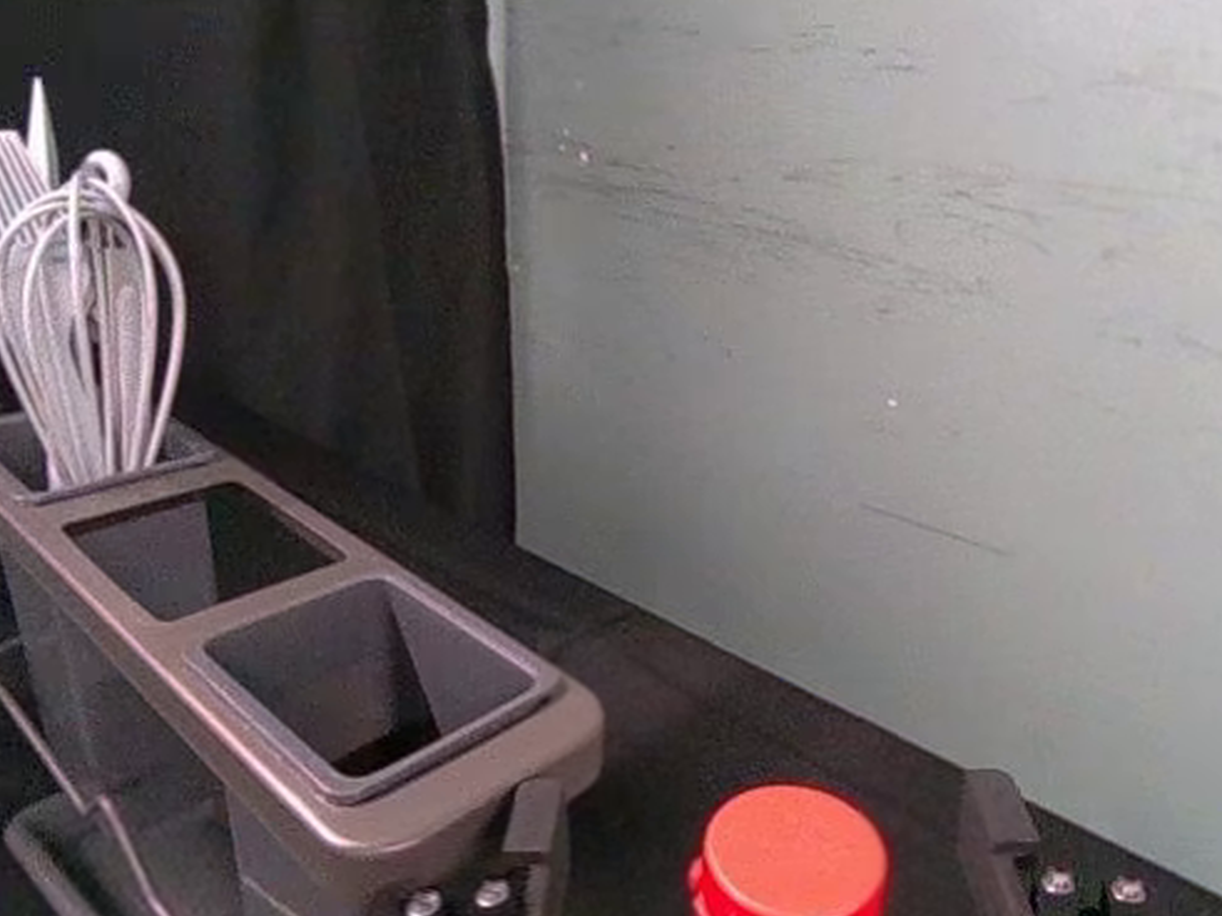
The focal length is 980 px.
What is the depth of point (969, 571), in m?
0.749
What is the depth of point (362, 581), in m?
0.231
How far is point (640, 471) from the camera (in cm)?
93.3
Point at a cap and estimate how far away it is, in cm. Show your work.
Location: (792, 894)
Edge pixels: (688, 891), (884, 909)
Size in pixels = √((884 - 688)² + (909 - 891)²) = 197 px
Physical size ≈ 3.1 cm
Distance from the camera = focal length × physical size / size in pixels = 980 × 3.1 / 197 = 15.4 cm
